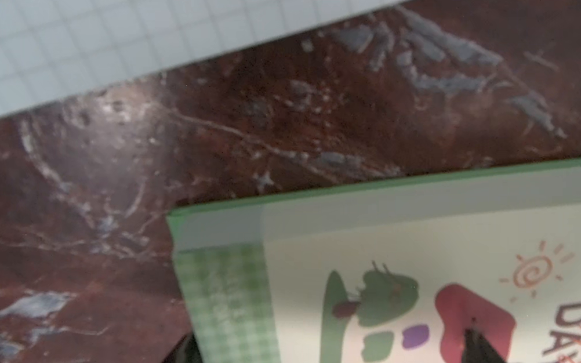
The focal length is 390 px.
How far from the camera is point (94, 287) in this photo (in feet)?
0.351

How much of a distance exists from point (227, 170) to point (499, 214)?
0.194 feet

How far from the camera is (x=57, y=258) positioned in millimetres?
101

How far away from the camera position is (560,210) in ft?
0.259

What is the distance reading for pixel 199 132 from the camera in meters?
0.083

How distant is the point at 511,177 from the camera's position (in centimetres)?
8.6

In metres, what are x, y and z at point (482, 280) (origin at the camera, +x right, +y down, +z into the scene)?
(0.045, 0.021, 0.090)

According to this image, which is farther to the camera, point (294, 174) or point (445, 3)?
point (294, 174)

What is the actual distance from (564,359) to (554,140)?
0.199ft

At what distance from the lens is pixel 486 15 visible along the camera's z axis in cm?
7.0

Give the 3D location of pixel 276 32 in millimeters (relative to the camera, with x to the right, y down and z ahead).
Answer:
(-2, -21, 58)

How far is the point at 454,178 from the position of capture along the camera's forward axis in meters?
0.088

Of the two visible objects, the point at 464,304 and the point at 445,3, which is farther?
the point at 464,304

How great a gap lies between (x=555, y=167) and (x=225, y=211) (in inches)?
3.03

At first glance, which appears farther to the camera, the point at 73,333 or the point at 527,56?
the point at 73,333

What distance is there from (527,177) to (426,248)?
29mm

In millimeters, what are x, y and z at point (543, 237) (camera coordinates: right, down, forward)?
(56, 11, 83)

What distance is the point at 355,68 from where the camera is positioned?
7.6 cm

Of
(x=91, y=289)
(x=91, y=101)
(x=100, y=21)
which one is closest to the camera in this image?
(x=100, y=21)

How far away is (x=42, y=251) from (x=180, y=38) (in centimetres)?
6.7

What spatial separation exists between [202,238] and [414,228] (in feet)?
0.143

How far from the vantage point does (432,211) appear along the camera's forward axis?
0.081 m

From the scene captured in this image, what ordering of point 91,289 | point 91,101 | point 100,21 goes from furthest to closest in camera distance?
1. point 91,289
2. point 91,101
3. point 100,21
